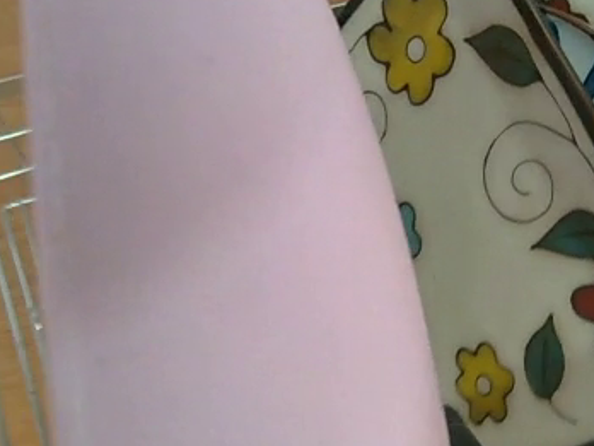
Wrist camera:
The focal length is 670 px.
Q1. pixel column 343, row 199 or pixel column 391, row 178 nearer to camera
Format: JSON
A1. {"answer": "pixel column 343, row 199"}

Q2. pixel column 115, row 17 or pixel column 487, row 2 nearer to camera
Format: JSON
A2. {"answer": "pixel column 115, row 17"}

Q3. pixel column 156, row 315 or pixel column 432, row 26 nearer to camera
Format: JSON
A3. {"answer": "pixel column 156, row 315"}

Q4. What is the distance between the camera and pixel column 449, row 233 (inches)? Roughly is fine. Format: JSON
A4. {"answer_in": 11}

Q5. What distance separates pixel column 449, row 233 from pixel column 343, row 199 (inches)? Roughly is fine. Format: JSON
A5. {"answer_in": 8}

